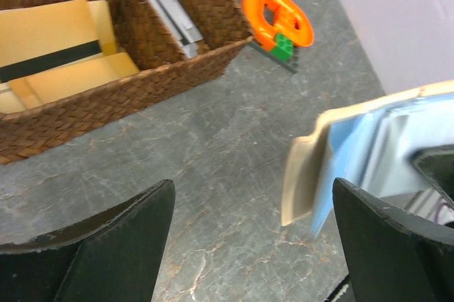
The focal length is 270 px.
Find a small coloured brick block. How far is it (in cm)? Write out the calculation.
Position in the image: (282, 50)
Edge pixels: (276, 56), (288, 38)
Apparent span = √((288 - 276)² + (56 - 38)²) = 22 px
True span ≈ 3.6 cm
Distance from the camera = focal length · true span / apparent span = 270 · 3.6 / 22 = 44.2 cm
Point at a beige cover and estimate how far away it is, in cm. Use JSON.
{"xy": [306, 151], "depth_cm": 15.7}
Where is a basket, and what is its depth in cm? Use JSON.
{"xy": [23, 133], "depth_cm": 17.8}
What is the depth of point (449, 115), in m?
0.182
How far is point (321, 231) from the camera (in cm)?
38.4
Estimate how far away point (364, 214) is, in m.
0.103
